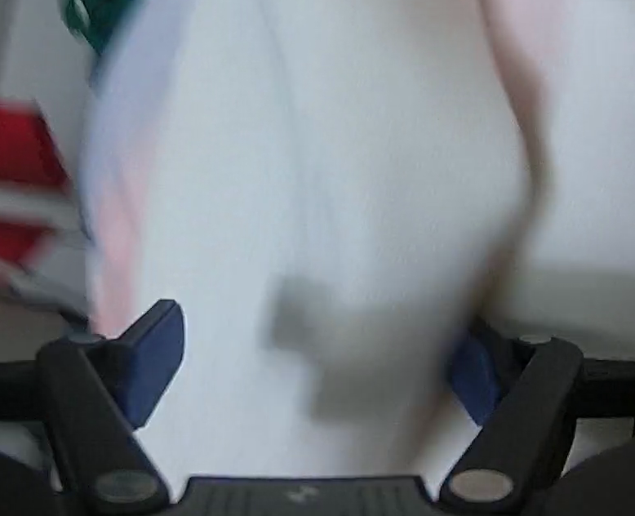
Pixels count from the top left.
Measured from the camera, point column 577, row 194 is 12 centimeters away.
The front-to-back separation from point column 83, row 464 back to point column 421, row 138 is 6 centimeters.
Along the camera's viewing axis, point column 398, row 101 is 12 centimeters out.
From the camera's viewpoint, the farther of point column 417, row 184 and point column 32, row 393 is point column 417, row 184.
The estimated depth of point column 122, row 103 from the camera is 43 centimeters.
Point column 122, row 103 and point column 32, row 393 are 39 centimeters apart.
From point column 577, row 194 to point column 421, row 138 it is 4 centimeters.
